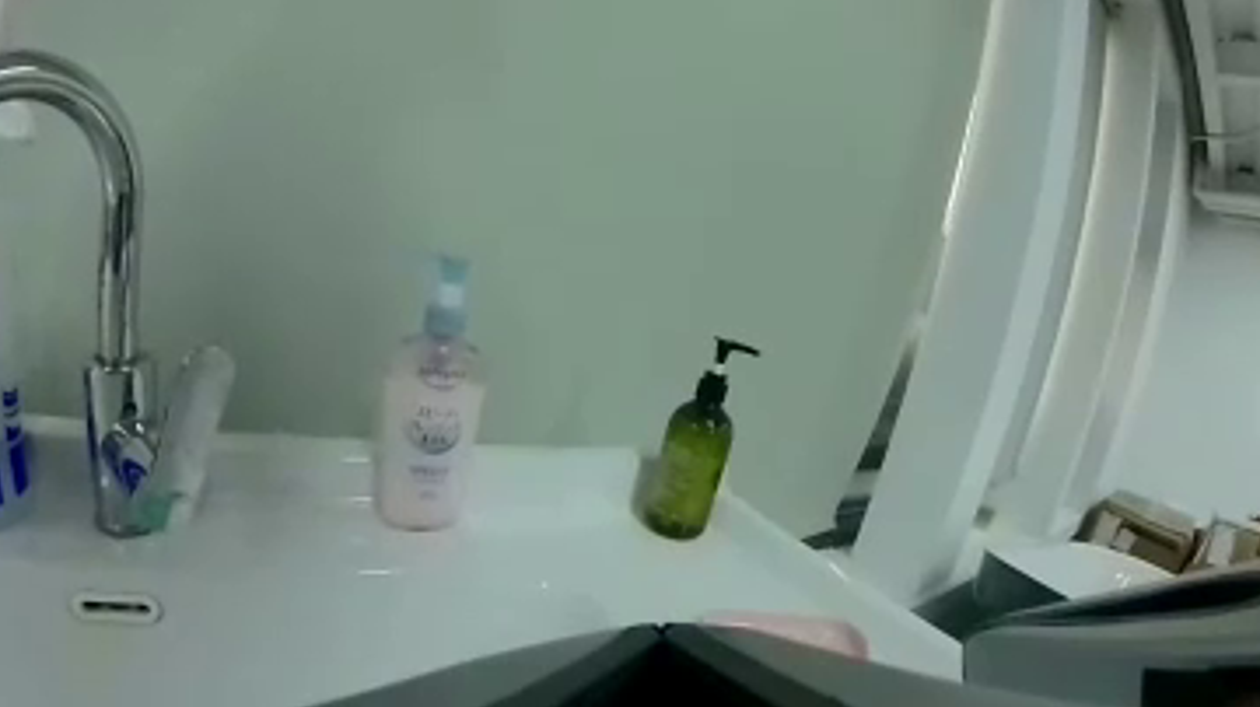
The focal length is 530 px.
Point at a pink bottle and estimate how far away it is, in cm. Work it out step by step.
Position in the image: (432, 393)
Edge pixels: (382, 384), (482, 402)
Size in the image = √((482 − 382)² + (402 − 384)²) = 102 px
Real size ≈ 6.7 cm
Depth = focal length × real size ÷ size in the image = 530 × 6.7 ÷ 102 = 34.8 cm
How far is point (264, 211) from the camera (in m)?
0.43
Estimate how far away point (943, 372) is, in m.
1.15
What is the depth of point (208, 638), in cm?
22.5
